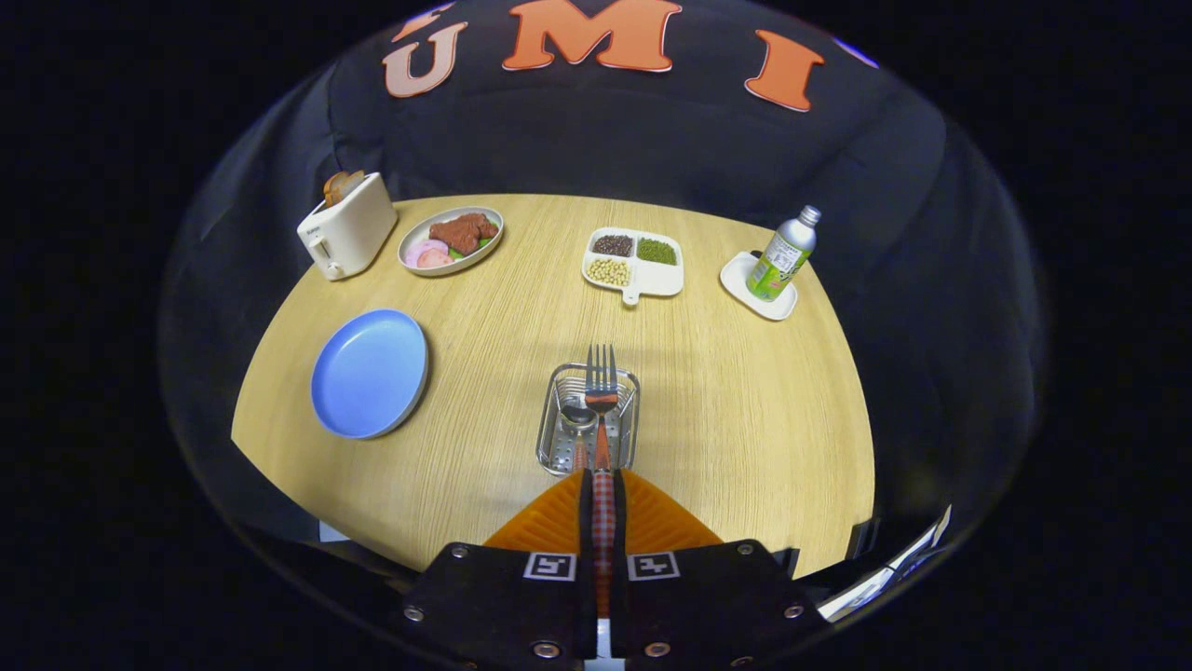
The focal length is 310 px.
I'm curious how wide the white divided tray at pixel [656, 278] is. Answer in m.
approx. 0.150 m
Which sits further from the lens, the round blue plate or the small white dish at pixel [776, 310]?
the small white dish
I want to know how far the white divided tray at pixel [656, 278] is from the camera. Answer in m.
approx. 0.421 m
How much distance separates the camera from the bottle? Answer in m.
approx. 0.325 m
